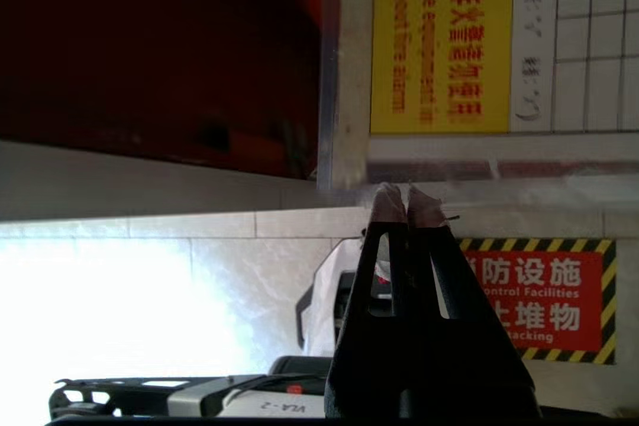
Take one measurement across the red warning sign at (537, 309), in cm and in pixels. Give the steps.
Physical size: about 39.4 cm
Edges: (537, 238), (537, 359)
Size in pixels = 359 - 238 = 121 px
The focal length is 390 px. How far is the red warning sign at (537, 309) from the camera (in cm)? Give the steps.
Distance from the camera = focal length * physical size / size in pixels = 390 * 39.4 / 121 = 127.0 cm
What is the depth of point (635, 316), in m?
1.137
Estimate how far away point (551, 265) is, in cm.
117.3
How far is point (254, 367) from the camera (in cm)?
156.5
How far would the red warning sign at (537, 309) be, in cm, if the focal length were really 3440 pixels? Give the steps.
Distance from the camera = focal length * physical size / size in pixels = 3440 * 39.4 / 121 = 1120.1 cm
